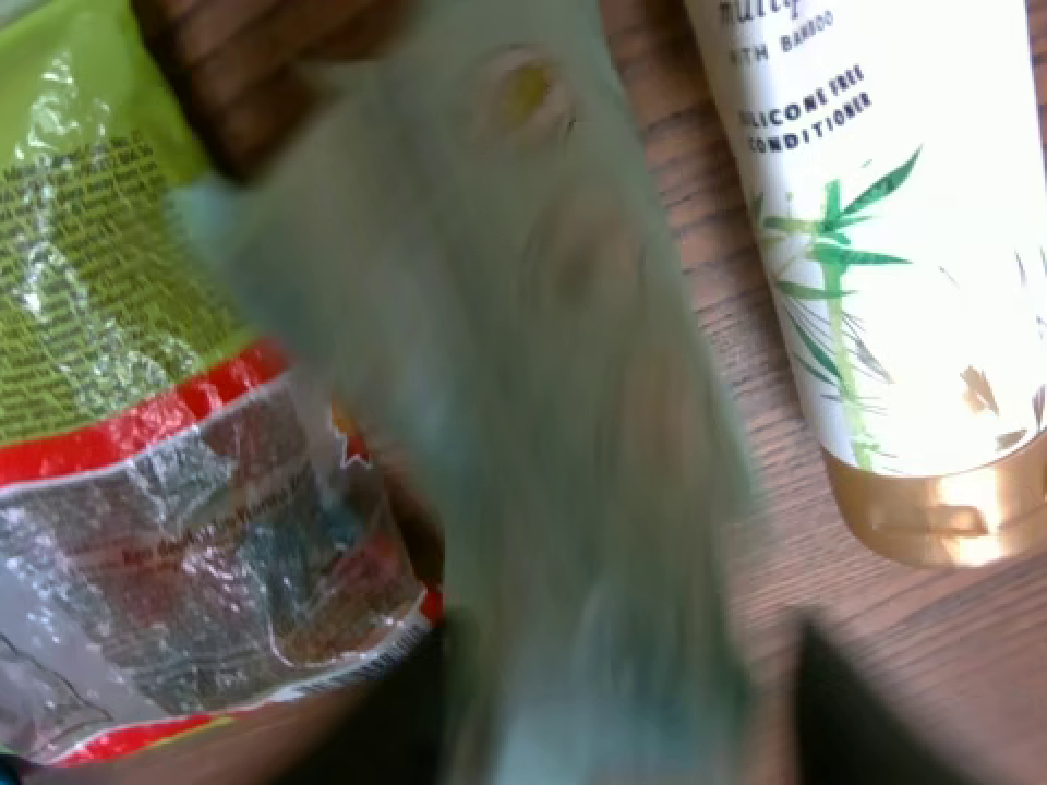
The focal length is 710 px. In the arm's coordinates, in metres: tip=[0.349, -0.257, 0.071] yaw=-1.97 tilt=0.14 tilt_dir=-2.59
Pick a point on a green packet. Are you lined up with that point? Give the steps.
Green packet: pixel (443, 247)
Spot straight below the gripper: (571, 367)
Error right in the picture ≈ -0.023 m
Error up in the picture ≈ 0.035 m
Picture right, in the arm's axes = (cos(yaw), sin(yaw)) = (cos(-1.97), sin(-1.97)) = (-0.389, -0.921)
Picture up, in the arm's axes = (-sin(yaw), cos(yaw)) = (0.921, -0.389)
Move = error right × picture right + error up × picture up = -0.023 × (-0.389, -0.921) + 0.035 × (0.921, -0.389) = (0.041, 0.008) m
Goal = tip + move = (0.349, -0.257) + (0.041, 0.008) = (0.390, -0.249) m
Length of the move = √(0.041² + 0.008²) = 0.042 m
Lined up (within 0.02 m)? 0.042 ≥ 0.02, so no
